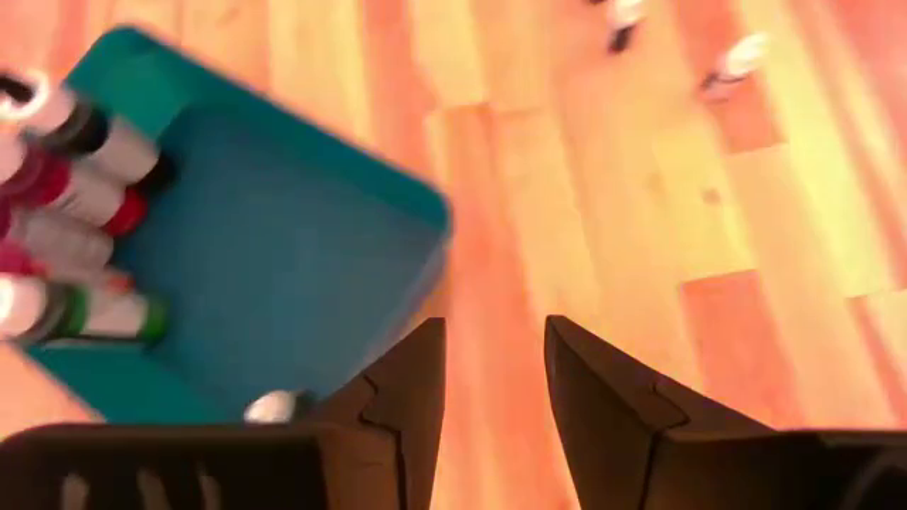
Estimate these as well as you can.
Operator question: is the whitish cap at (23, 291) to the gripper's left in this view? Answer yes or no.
yes

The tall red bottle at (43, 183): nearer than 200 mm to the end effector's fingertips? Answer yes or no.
no

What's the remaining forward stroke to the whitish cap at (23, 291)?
~97 mm

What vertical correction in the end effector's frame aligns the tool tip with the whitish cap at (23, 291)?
down 31 mm

